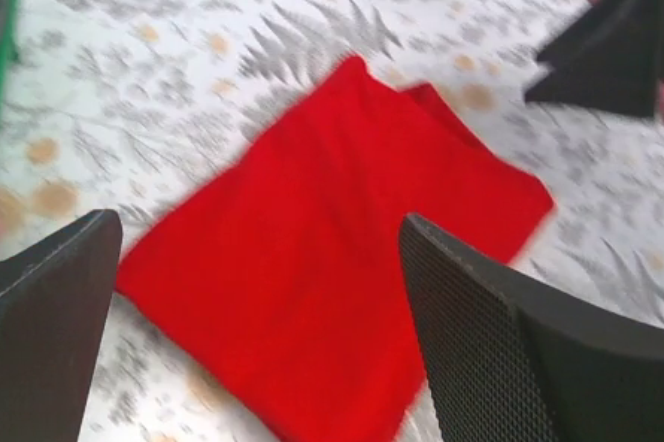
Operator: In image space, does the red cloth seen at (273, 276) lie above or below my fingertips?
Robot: below
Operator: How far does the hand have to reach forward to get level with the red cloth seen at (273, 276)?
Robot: approx. 9.7 centimetres
